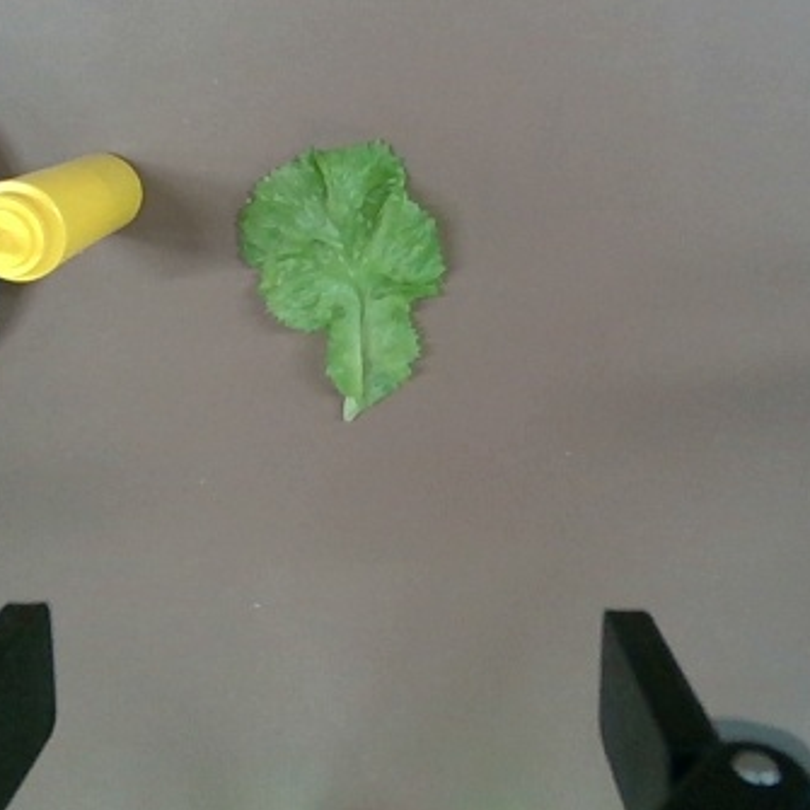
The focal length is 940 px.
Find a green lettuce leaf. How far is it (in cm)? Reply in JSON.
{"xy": [339, 245], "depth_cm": 56.0}
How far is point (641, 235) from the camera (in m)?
0.571
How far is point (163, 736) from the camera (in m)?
0.658
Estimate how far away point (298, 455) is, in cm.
60.8
